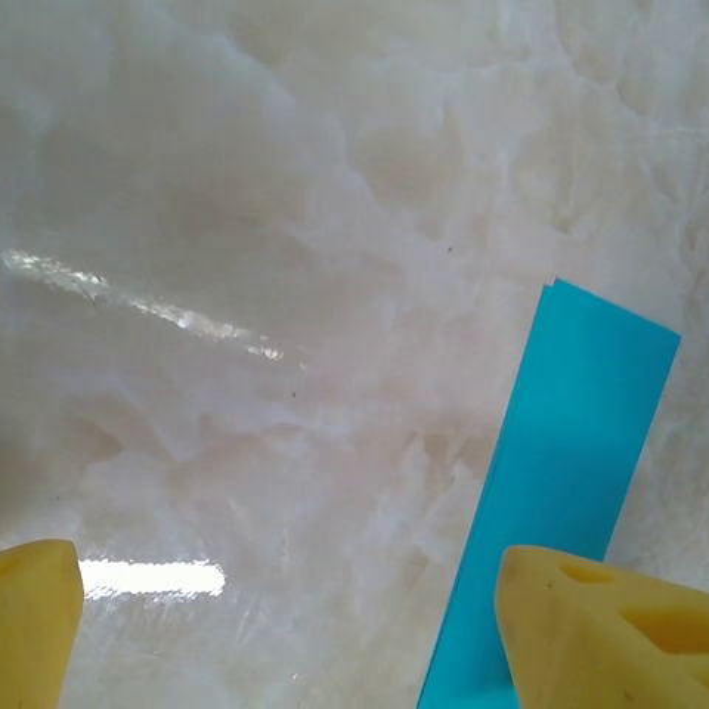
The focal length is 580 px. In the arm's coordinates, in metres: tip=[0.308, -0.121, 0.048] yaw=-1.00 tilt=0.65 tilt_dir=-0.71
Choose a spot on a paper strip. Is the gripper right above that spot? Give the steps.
Paper strip: at (569, 473)
Going straight down, the gripper lands at: (188, 483)
Error right in the image ~ 0.147 m
Error up in the image ~ -0.039 m
Image right, in the arm's axes = (cos(yaw), sin(yaw)) = (cos(-1.00), sin(-1.00)) = (0.540, -0.841)
Image up, in the arm's axes = (-sin(yaw), cos(yaw)) = (0.841, 0.540)
Move = error right * image right + error up * image up = 0.147 * (0.540, -0.841) + (-0.039) * (0.841, 0.540) = (0.047, -0.145) m
Target = tip + move = (0.308, -0.121) + (0.047, -0.145) = (0.355, -0.266) m
Length of the move = sqrt(0.047**2 + (-0.145)**2) = 0.152 m
Lined up (within 0.02 m)? 0.152 >= 0.02, so no
